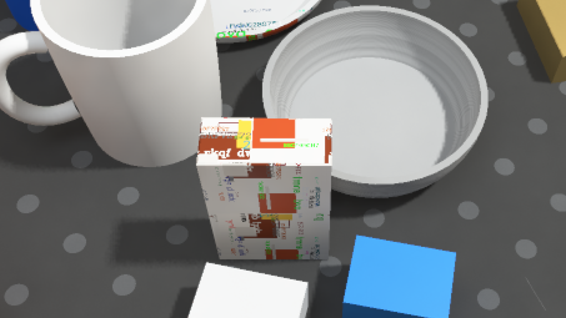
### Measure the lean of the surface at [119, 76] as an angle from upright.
1 deg

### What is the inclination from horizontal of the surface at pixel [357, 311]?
89 deg

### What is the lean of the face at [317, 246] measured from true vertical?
0 deg

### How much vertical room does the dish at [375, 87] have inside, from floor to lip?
2.9 cm

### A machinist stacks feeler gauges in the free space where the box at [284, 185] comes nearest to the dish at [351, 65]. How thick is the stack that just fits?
0.5 cm

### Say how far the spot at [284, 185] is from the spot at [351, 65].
14.3 cm

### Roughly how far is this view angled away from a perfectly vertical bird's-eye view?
33 deg

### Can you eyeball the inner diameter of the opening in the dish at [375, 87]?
11.0 cm

